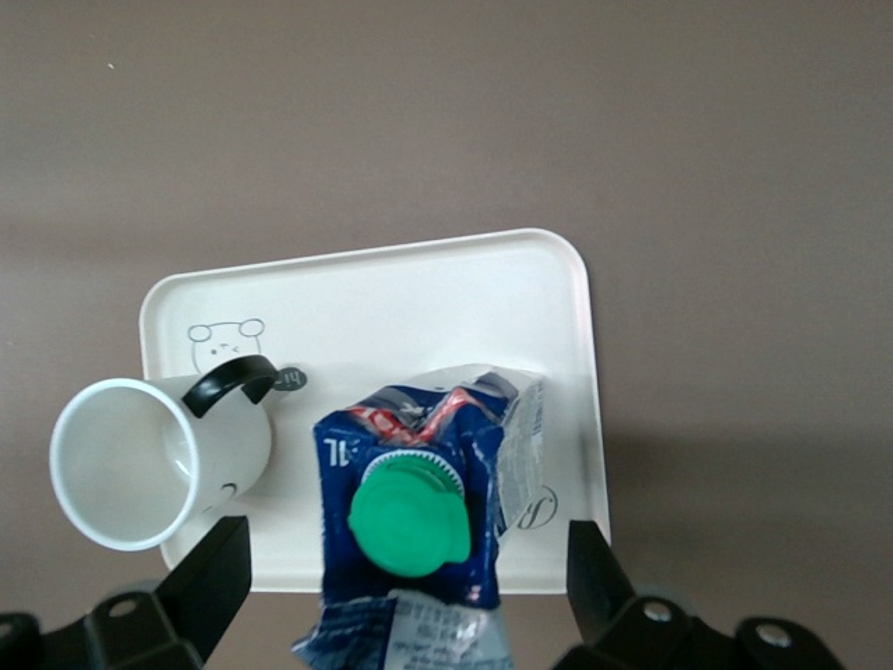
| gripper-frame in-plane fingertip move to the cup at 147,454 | Left 0.186 meters / down 0.039 meters |
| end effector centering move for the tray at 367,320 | Left 0.041 meters / up 0.048 meters |
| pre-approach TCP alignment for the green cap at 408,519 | Left 0.001 meters / up 0.012 meters |
